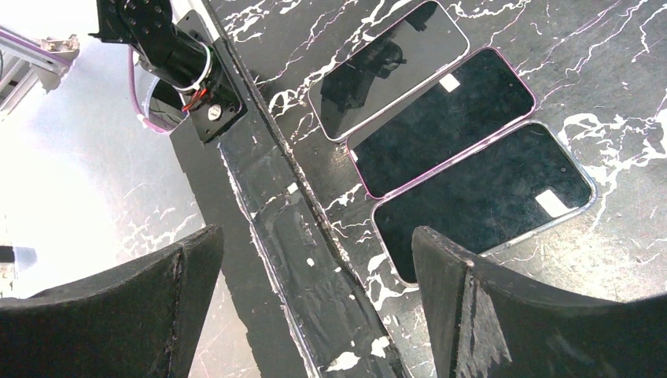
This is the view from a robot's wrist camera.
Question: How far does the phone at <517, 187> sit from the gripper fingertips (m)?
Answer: 0.173 m

